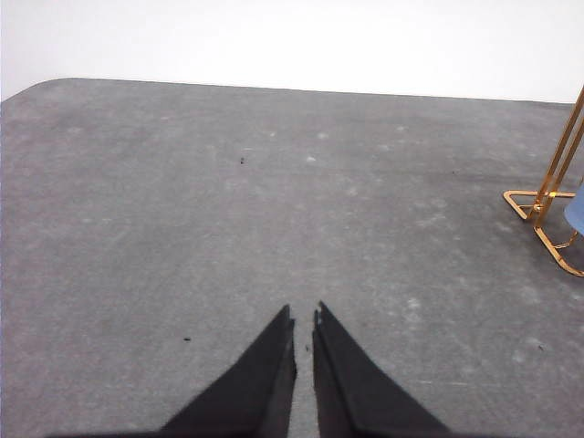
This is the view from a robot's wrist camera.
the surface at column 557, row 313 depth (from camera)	290 millimetres
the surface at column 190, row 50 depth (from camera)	662 millimetres
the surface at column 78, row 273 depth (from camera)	296 millimetres
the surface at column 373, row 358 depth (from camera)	249 millimetres
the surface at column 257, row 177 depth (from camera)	433 millimetres
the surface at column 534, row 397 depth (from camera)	233 millimetres
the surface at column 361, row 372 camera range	87 millimetres
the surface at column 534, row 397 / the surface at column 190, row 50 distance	644 millimetres
